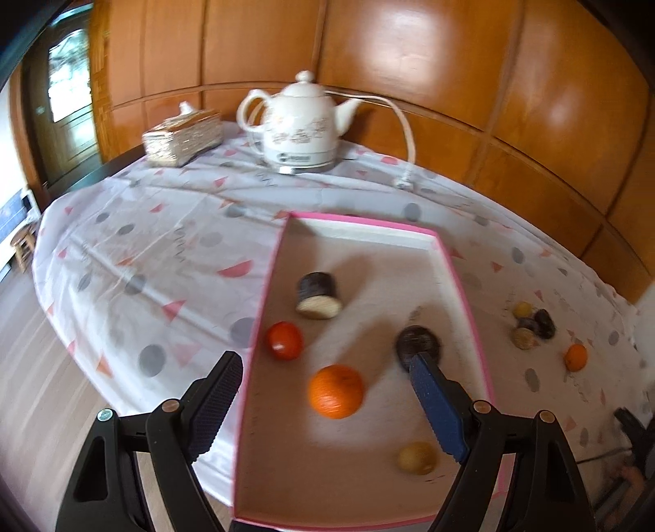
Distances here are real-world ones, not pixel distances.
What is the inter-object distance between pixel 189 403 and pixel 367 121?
0.56 metres

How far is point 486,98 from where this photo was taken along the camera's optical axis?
30.7 cm

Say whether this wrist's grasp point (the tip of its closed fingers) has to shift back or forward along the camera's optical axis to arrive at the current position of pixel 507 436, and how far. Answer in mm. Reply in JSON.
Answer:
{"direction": "back", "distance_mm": 78}

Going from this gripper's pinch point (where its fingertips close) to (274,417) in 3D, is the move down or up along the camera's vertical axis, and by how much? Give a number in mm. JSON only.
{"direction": "down", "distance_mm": 60}

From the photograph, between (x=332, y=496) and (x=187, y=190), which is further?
(x=187, y=190)

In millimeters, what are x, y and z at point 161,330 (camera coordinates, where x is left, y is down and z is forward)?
(150, 41, 193)

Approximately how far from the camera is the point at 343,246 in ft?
0.95

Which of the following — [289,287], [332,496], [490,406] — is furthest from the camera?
[289,287]

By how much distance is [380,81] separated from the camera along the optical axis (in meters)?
0.38

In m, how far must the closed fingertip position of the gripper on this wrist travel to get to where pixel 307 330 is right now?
0.08

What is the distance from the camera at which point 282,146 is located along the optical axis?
1.274 feet

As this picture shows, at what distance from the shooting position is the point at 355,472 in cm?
13.9

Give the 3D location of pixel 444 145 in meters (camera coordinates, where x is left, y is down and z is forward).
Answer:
(-0.245, -0.288, 0.418)

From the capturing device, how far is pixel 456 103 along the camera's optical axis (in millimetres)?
345

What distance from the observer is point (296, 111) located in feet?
1.14

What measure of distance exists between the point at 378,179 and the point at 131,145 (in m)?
1.11

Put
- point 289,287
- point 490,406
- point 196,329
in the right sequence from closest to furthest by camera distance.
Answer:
1. point 490,406
2. point 196,329
3. point 289,287

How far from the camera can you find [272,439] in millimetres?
149

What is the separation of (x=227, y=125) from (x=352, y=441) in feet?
2.38

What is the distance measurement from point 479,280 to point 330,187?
0.25 metres

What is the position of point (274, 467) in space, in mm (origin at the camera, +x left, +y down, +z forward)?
(34, 124, 135)

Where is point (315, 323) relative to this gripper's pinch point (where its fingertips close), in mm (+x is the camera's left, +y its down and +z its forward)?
(9, -1, 87)

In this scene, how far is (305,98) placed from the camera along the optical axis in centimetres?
34.2

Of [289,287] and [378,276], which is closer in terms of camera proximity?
[289,287]

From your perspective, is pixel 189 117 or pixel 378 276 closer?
pixel 378 276

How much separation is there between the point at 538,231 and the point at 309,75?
57.6 cm

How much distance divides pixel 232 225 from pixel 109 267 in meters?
0.18
